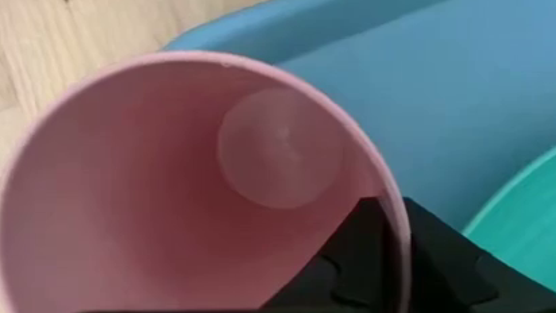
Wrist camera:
Measured from the camera, the point at column 340, row 46 is 182 millimeters away.
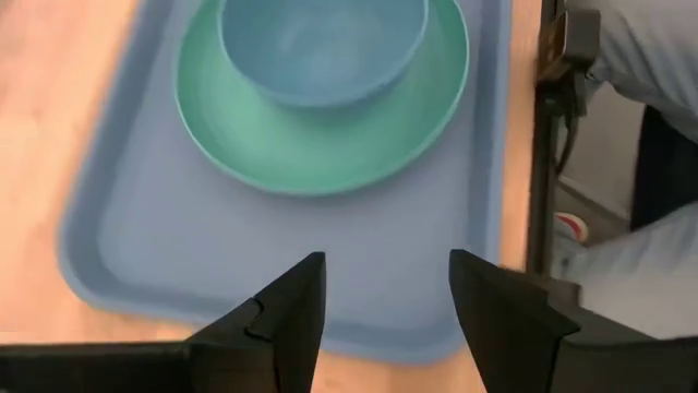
Measured from the camera, the point at column 469, row 110 is 305 millimeters away.
